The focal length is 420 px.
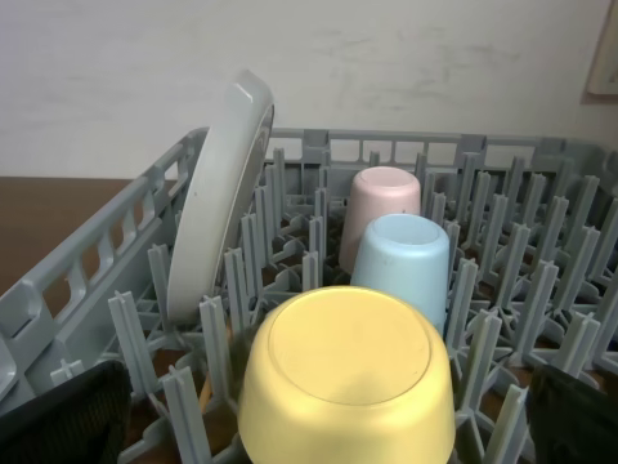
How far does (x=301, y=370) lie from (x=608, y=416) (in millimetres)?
145

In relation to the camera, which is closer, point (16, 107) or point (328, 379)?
point (328, 379)

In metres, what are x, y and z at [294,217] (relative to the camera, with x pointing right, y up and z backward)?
(-0.017, 0.017, -0.492)

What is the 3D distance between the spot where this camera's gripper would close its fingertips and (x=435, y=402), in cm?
12.0

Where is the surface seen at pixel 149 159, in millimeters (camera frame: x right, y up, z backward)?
(-234, 107, -625)

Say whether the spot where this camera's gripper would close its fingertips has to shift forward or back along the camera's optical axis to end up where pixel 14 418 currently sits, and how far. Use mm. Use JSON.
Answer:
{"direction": "back", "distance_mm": 27}

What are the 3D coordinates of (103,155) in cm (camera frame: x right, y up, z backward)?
(-30.2, 11.3, -62.6)

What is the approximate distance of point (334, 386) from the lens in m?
0.190

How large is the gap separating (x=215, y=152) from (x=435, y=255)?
14.8cm

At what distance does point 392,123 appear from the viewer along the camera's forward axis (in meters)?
0.576

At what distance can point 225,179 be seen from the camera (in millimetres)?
229

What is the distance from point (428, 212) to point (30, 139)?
1.880 ft

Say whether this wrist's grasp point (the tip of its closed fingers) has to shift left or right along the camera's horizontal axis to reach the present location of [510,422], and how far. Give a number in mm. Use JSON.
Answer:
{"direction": "right", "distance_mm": 100}

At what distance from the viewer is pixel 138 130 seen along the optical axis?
0.604 meters

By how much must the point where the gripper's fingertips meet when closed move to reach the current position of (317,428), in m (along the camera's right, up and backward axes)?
(0.000, -0.050, -0.086)

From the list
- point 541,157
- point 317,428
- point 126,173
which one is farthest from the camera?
point 126,173

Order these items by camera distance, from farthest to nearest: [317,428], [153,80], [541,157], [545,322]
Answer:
[153,80] → [541,157] → [545,322] → [317,428]

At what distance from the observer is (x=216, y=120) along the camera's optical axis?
0.748 feet

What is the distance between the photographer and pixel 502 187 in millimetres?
504

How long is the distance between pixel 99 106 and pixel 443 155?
0.473m

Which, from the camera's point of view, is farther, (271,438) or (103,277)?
(103,277)

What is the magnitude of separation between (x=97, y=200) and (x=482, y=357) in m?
0.532

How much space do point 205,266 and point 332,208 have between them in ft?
0.959

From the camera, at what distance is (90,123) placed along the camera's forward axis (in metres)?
0.602

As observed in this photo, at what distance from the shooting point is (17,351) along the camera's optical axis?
0.235m

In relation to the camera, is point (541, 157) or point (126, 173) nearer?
point (541, 157)

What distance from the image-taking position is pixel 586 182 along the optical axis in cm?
46.3
